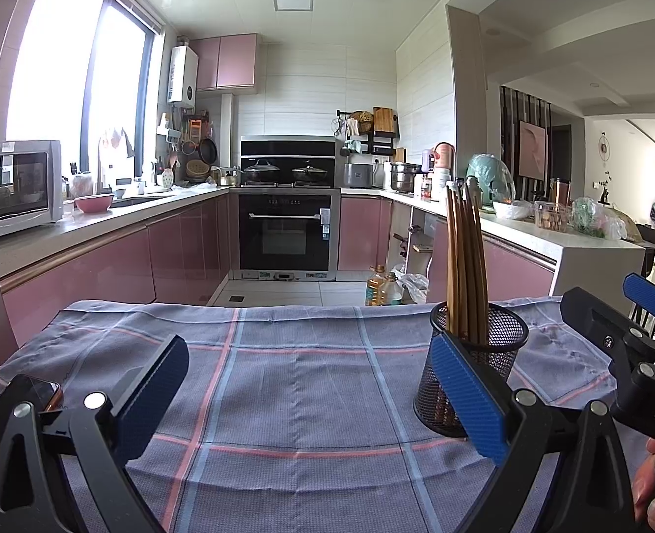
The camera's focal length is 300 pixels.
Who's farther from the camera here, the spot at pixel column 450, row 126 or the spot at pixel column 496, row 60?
spot at pixel column 496, row 60
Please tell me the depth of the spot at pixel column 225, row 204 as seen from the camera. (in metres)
2.30
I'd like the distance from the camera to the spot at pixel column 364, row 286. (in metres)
2.52
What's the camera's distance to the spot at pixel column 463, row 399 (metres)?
0.09
